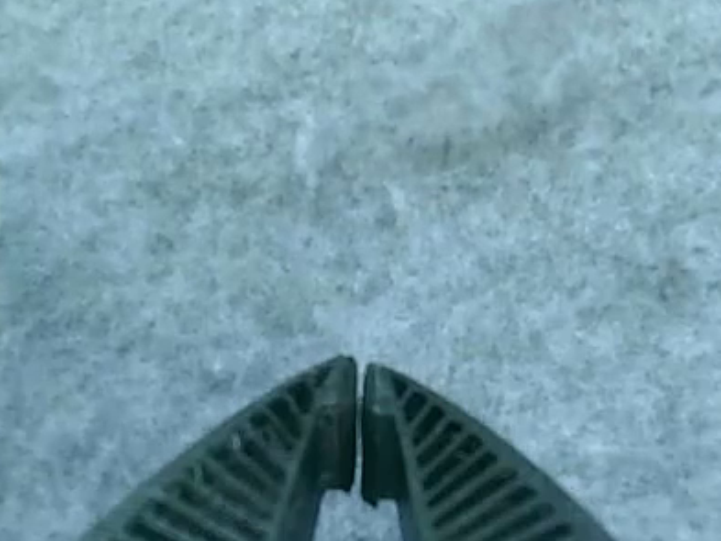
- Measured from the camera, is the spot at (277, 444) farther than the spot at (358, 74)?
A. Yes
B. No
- B
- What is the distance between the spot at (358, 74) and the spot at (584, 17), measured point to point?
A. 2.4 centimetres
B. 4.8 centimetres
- B
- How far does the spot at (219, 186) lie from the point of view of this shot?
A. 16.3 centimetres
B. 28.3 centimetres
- A
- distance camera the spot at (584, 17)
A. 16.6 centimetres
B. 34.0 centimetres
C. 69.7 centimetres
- A
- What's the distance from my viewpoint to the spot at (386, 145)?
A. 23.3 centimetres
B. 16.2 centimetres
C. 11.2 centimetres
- B
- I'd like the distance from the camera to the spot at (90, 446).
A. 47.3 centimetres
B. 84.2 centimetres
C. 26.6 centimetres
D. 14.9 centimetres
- D
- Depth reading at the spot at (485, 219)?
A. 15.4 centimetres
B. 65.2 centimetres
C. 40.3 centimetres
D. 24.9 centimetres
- A
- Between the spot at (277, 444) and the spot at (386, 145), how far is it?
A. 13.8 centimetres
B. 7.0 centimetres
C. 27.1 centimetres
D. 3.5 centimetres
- B
